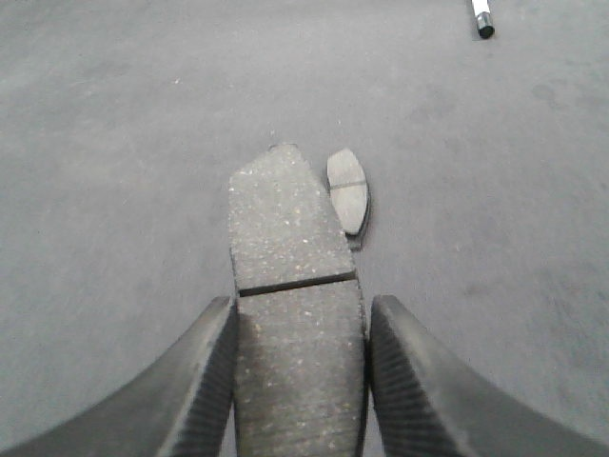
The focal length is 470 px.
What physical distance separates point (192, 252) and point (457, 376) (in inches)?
13.85

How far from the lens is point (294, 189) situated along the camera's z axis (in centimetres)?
14.2

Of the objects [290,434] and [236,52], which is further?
[236,52]

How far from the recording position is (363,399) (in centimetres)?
11.2

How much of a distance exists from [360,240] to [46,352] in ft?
0.861

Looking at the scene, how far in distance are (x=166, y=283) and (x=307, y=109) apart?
0.814ft

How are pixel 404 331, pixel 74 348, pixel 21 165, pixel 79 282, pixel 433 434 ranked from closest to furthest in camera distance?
pixel 433 434 < pixel 404 331 < pixel 74 348 < pixel 79 282 < pixel 21 165

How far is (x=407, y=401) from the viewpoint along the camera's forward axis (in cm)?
8.8

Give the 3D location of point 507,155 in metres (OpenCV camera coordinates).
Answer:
(0.186, -0.053, 0.427)

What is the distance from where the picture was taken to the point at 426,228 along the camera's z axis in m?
0.388

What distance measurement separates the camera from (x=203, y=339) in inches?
3.83

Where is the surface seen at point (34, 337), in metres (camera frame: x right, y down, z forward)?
(-0.214, 0.099, 0.383)

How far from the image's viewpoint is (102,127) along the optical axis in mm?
567

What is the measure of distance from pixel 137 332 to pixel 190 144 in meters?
0.225

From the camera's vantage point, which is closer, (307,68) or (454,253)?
(454,253)

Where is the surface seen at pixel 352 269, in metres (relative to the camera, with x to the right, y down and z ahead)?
(0.013, 0.015, 0.125)

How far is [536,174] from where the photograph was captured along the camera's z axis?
40.6cm

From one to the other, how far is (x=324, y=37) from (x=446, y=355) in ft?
1.950

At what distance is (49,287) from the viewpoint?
415 mm

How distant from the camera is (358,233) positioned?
1.281 ft

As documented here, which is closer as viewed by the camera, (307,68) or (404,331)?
(404,331)

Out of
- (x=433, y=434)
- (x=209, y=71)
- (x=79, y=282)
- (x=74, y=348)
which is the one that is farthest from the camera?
(x=209, y=71)
